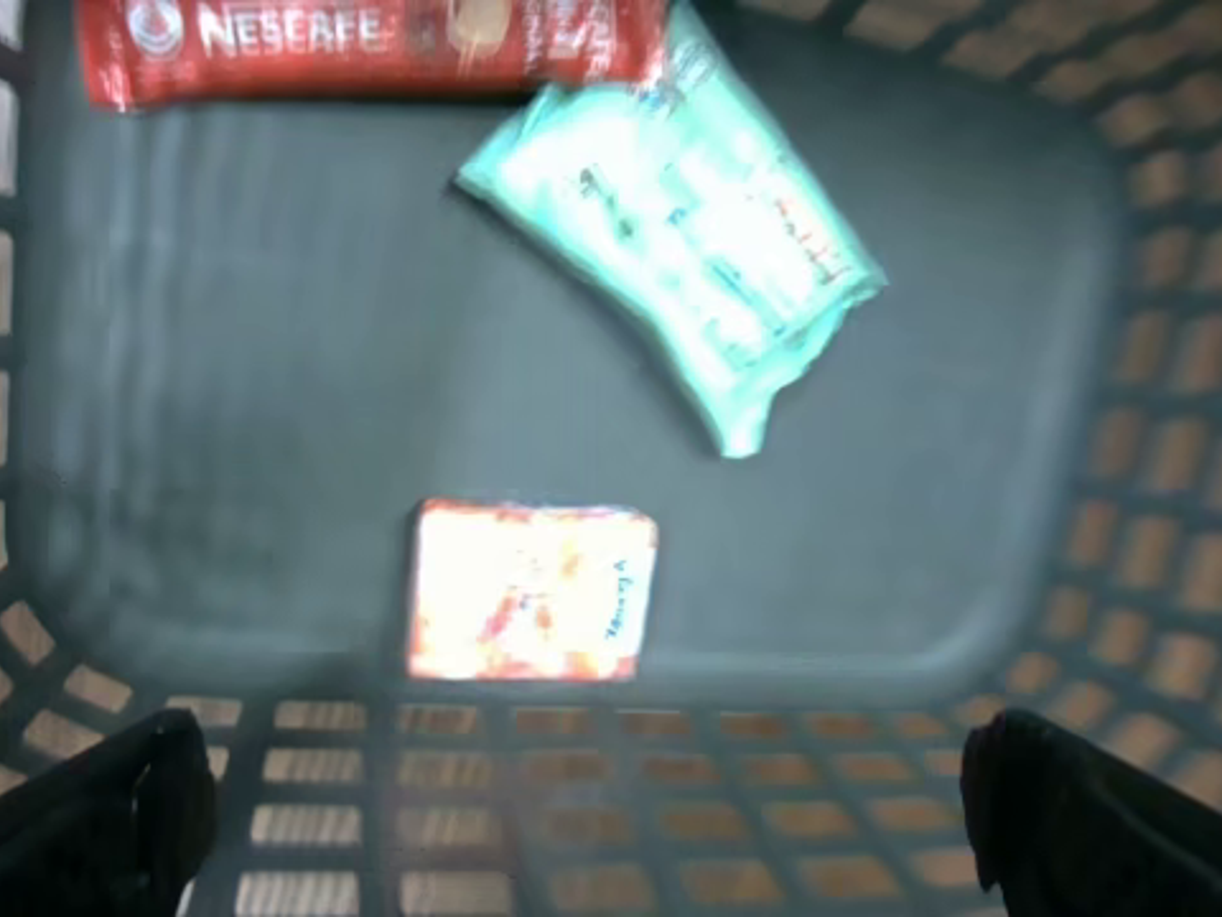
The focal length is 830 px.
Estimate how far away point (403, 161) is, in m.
0.245
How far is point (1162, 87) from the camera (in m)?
0.258
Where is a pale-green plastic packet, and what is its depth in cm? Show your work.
Pixel: (653, 179)
Edge pixels: (569, 89), (820, 350)
Size in the image = √((820 − 569)² + (350 − 89)²) = 362 px
Actual size ≈ 10.9 cm
Distance from the camera = focal length × actual size / size in the image = 830 × 10.9 / 362 = 25.0 cm
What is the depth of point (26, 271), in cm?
21.6
